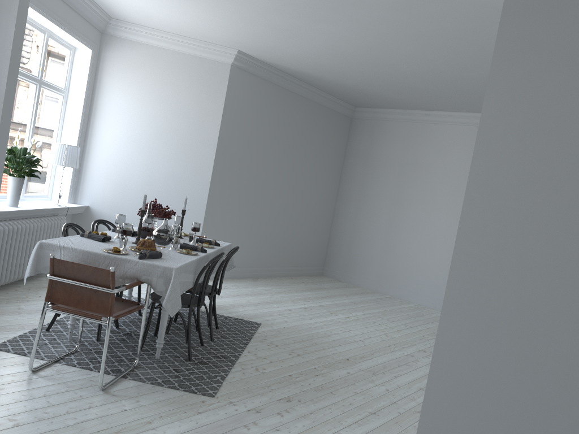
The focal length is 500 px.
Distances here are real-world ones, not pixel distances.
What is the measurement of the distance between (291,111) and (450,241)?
347 centimetres

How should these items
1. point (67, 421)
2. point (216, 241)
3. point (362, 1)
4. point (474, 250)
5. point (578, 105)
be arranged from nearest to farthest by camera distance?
point (578, 105) → point (474, 250) → point (67, 421) → point (362, 1) → point (216, 241)

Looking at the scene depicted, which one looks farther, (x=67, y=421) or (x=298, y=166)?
(x=298, y=166)

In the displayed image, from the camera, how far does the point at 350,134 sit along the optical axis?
9.84m

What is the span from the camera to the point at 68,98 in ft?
21.6

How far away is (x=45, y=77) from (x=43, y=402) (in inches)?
172

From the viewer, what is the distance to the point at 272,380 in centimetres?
406

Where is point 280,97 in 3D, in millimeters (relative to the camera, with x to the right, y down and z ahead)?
(-151, -1932, 8099)

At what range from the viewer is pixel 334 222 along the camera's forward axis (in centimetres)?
992

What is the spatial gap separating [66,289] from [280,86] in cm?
552

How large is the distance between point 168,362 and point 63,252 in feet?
3.90

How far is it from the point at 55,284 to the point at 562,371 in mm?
3012

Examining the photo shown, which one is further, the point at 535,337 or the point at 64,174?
the point at 64,174

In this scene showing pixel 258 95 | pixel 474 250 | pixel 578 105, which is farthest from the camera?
pixel 258 95

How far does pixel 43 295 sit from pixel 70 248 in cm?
196

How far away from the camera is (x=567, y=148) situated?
64.7 inches

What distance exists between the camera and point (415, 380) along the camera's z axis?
4.69 metres

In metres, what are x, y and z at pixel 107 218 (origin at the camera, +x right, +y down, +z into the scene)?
(-2.52, 0.03, 6.95)

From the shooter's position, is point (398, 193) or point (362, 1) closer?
point (362, 1)

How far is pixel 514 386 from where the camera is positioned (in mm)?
1689

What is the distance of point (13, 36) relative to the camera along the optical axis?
4.24 m

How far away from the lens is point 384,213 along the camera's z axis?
927 centimetres

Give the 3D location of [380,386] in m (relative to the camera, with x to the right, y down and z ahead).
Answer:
(0.79, 1.47, 4.37)
